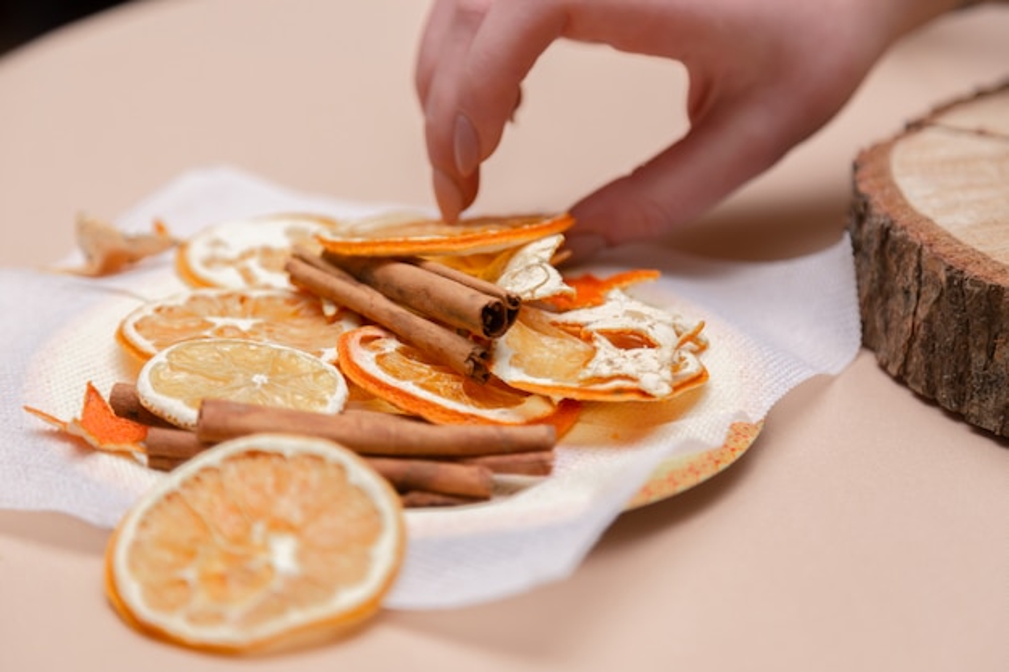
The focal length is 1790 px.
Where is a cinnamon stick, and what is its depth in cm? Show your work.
Pixel: (371, 432)
Endpoints: (197, 419), (555, 442)
Apparent span = √((555 − 197)² + (442 − 419)²) = 359 px
Actual span ≈ 7.6 cm
Depth = focal length × actual span / apparent span = 1790 × 7.6 / 359 = 37.9 cm
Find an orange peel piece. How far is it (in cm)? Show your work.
Pixel: (99, 424)
Endpoints: (24, 406), (144, 439)
Apparent span = √((144 − 24)² + (439 − 406)²) = 124 px
Actual span ≈ 2.7 cm
Depth = focal length × actual span / apparent span = 1790 × 2.7 / 124 = 39.0 cm
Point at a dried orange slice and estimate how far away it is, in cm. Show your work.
Pixel: (257, 547)
Endpoints: (105, 579), (402, 514)
Apparent span = √((402 − 105)² + (579 − 514)²) = 304 px
Actual span ≈ 6.0 cm
Depth = focal length × actual span / apparent span = 1790 × 6.0 / 304 = 35.3 cm
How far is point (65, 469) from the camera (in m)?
0.384
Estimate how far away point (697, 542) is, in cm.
37.7
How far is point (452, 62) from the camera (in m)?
0.458
